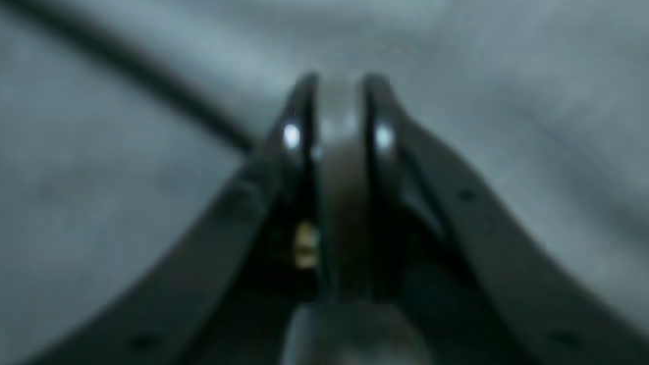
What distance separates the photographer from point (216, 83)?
135mm

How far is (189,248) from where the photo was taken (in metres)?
0.074

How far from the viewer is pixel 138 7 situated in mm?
138

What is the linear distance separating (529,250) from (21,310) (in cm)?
11.8

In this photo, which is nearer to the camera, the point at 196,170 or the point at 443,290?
the point at 443,290

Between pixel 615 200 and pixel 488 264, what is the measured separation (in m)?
0.083

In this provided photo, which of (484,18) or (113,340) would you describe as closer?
(113,340)

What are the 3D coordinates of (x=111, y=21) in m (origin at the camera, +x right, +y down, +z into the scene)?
(-0.053, -0.041, 0.137)

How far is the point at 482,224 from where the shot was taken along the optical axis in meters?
0.075

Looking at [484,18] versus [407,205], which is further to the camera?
[484,18]

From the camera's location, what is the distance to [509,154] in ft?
0.448

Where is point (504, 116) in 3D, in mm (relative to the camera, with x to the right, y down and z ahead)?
(47, -17, 137)

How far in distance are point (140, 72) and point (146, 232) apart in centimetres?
4.0

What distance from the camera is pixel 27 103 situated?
13.8 centimetres

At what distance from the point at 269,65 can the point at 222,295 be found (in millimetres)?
84

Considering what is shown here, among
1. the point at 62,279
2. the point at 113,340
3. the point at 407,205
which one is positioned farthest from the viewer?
the point at 62,279

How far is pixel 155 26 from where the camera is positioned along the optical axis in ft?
0.450

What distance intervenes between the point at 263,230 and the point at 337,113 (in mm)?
29

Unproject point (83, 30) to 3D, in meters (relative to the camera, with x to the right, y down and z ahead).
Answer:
(-0.060, -0.038, 0.137)

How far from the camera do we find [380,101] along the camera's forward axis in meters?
0.100

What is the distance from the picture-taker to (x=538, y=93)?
5.34 inches

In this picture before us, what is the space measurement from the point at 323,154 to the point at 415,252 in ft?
0.077

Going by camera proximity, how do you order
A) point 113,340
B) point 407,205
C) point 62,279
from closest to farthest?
point 113,340 → point 407,205 → point 62,279
